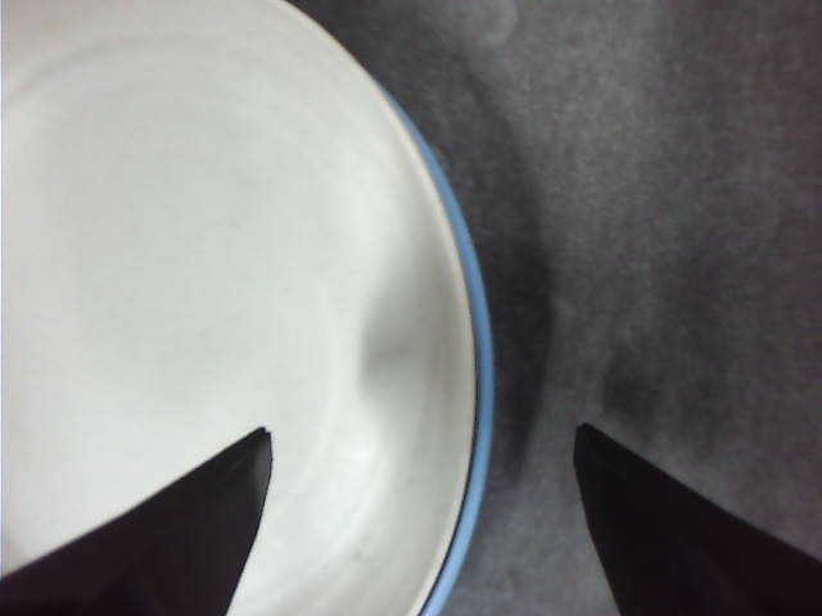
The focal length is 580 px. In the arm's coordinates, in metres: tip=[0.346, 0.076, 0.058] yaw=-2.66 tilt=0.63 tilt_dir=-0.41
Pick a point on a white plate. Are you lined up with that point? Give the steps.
White plate: at (193, 256)
Where the gripper would land, going straight down: (451, 437)
Gap right in the image ≈ -0.086 m
Gap up in the image ≈ 0.049 m
Image right, in the arm's axes = (cos(yaw), sin(yaw)) = (cos(-2.66), sin(-2.66)) = (-0.886, -0.463)
Image up, in the arm's axes = (-sin(yaw), cos(yaw)) = (0.463, -0.886)
Move = gap right × image right + gap up × image up = -0.086 × (-0.886, -0.463) + 0.049 × (0.463, -0.886) = (0.099, -0.004) m
Goal = tip + move = (0.346, 0.076) + (0.099, -0.004) = (0.445, 0.072) m
Distance to move = √(0.099² + (-0.004)²) = 0.099 m
Lined up (within 0.02 m)? 0.099 ≥ 0.02, so no
